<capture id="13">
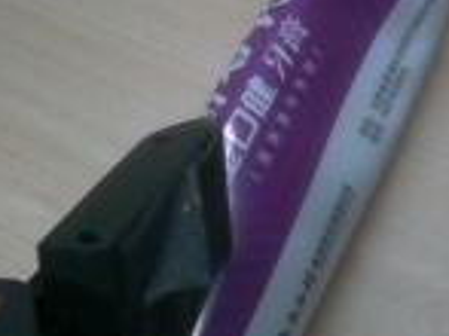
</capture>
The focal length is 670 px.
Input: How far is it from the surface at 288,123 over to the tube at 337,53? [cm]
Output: 1.9
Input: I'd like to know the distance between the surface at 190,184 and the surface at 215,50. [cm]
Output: 9.7
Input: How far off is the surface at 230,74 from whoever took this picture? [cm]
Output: 12.7
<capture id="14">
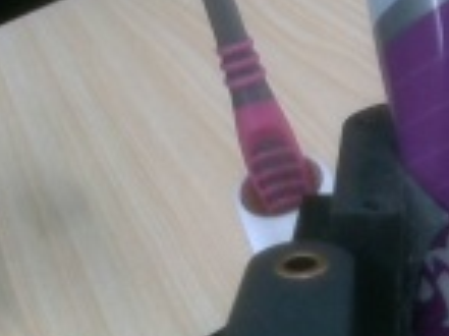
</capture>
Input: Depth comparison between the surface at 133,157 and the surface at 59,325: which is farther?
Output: surface at 133,157
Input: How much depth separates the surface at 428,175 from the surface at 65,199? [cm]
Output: 26.2
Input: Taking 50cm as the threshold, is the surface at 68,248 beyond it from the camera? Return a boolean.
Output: false
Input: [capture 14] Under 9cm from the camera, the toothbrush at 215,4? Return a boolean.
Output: false
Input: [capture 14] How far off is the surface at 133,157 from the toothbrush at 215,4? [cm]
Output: 20.9
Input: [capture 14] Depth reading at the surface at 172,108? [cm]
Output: 36.2
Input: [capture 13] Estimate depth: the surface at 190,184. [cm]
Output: 7.7
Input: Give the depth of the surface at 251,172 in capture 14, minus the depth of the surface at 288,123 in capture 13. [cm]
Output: 3.2
